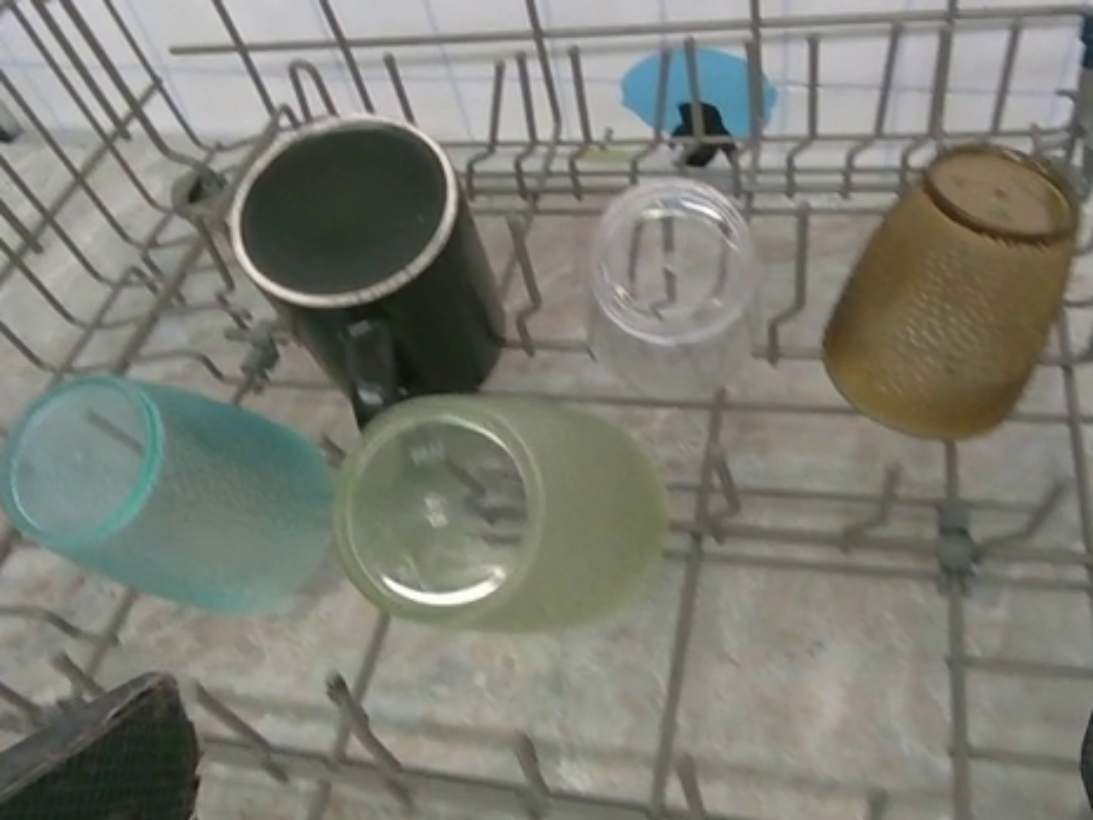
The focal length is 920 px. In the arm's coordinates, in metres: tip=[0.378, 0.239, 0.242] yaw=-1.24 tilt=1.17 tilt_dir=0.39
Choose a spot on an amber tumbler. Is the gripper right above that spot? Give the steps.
Amber tumbler: at (957, 287)
Where the gripper would land: below the image
Offset right in the image ≈ 0.082 m
Offset up in the image ≈ 0.168 m
Image right, in the arm's axes = (cos(yaw), sin(yaw)) = (cos(-1.24), sin(-1.24)) = (0.325, -0.946)
Image up, in the arm's axes = (-sin(yaw), cos(yaw)) = (0.946, 0.325)
Move = offset right × image right + offset up × image up = 0.082 × (0.325, -0.946) + 0.168 × (0.946, 0.325) = (0.186, -0.023) m
New position = tip + move = (0.378, 0.239) + (0.186, -0.023) = (0.564, 0.216) m
Length of the move = √(0.186² + (-0.023)²) = 0.187 m
Lined up (within 0.02 m)? 0.187 ≥ 0.02, so no
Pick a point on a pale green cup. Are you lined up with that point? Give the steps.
Pale green cup: at (504, 515)
Where the gripper would land: below the image
Offset right in the image ≈ -0.048 m
Offset up in the image ≈ 0.091 m
Image right, in the arm's axes = (cos(yaw), sin(yaw)) = (cos(-1.24), sin(-1.24)) = (0.325, -0.946)
Image up, in the arm's axes = (-sin(yaw), cos(yaw)) = (0.946, 0.325)
Move = offset right × image right + offset up × image up = -0.048 × (0.325, -0.946) + 0.091 × (0.946, 0.325) = (0.070, 0.075) m
New position = tip + move = (0.378, 0.239) + (0.070, 0.075) = (0.448, 0.314) m
Length of the move = √(0.070² + 0.075²) = 0.103 m
Lined up (within 0.02 m)? 0.103 ≥ 0.02, so no
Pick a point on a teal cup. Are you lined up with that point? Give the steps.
Teal cup: at (151, 492)
Where the gripper would land: below the image
Offset right in the image ≈ -0.161 m
Offset up in the image ≈ 0.118 m
Image right, in the arm's axes = (cos(yaw), sin(yaw)) = (cos(-1.24), sin(-1.24)) = (0.325, -0.946)
Image up, in the arm's axes = (-sin(yaw), cos(yaw)) = (0.946, 0.325)
Move = offset right × image right + offset up × image up = -0.161 × (0.325, -0.946) + 0.118 × (0.946, 0.325) = (0.059, 0.191) m
New position = tip + move = (0.378, 0.239) + (0.059, 0.191) = (0.437, 0.430) m
Length of the move = √(0.059² + 0.191²) = 0.200 m
Lined up (within 0.02 m)? 0.200 ≥ 0.02, so no
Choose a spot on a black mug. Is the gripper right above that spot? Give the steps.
Black mug: at (363, 245)
Where the gripper would land: below the image
Offset right in the image ≈ -0.106 m
Offset up in the image ≈ 0.205 m
Image right, in the arm's axes = (cos(yaw), sin(yaw)) = (cos(-1.24), sin(-1.24)) = (0.325, -0.946)
Image up, in the arm's axes = (-sin(yaw), cos(yaw)) = (0.946, 0.325)
Move = offset right × image right + offset up × image up = -0.106 × (0.325, -0.946) + 0.205 × (0.946, 0.325) = (0.159, 0.167) m
New position = tip + move = (0.378, 0.239) + (0.159, 0.167) = (0.537, 0.406) m
Length of the move = √(0.159² + 0.167²) = 0.231 m
Lined up (within 0.02 m)? 0.231 ≥ 0.02, so no
